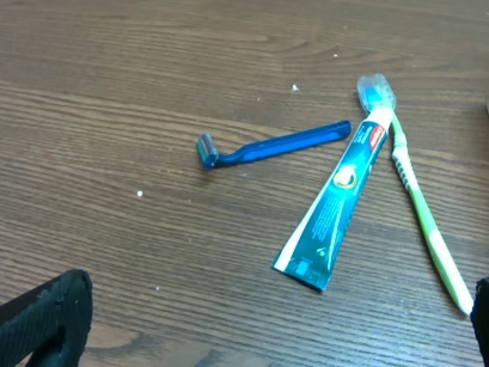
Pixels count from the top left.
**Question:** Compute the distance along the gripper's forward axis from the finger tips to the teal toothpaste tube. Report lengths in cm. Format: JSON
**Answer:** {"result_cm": 13.4}

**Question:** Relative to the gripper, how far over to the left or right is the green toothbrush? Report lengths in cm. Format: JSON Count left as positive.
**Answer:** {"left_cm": -8.8}

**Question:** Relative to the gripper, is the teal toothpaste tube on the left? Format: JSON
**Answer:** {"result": false}

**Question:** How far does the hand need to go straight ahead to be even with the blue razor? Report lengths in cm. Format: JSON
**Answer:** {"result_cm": 18.6}

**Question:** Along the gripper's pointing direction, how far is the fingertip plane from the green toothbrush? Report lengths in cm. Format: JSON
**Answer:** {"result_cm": 15.2}

